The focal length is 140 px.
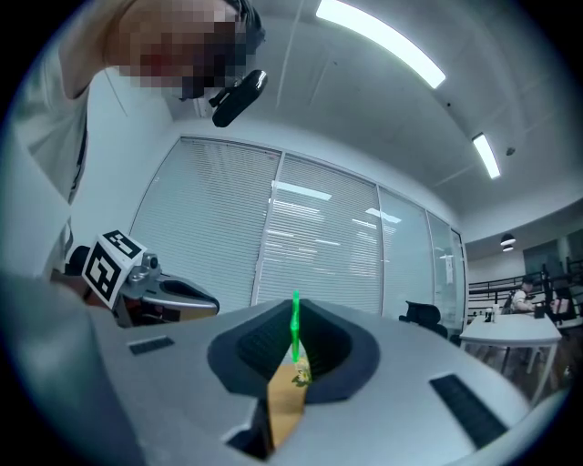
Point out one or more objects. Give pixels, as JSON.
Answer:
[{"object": "stick", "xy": [296, 330]}]

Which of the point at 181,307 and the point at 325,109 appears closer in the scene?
the point at 181,307

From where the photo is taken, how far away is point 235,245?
884mm

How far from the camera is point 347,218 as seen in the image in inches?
45.30

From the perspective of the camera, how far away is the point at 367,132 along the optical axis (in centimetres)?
165.9

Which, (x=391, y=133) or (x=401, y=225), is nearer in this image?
(x=401, y=225)

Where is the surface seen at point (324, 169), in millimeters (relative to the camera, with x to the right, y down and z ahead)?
(307, -596, 1243)

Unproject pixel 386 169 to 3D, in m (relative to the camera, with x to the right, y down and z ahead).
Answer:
(1.237, -0.815, 1.520)

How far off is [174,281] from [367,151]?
2100mm

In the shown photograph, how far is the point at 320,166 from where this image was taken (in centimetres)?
124.1

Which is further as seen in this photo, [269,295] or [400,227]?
[400,227]

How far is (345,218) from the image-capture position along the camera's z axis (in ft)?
3.757

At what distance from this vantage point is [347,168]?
1294 millimetres

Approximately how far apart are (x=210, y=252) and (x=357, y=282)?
1.122m

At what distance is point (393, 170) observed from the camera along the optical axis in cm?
156.6

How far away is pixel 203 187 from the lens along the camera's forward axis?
93.1cm

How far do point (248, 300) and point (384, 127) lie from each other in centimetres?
282.0

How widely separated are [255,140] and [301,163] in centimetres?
51.3
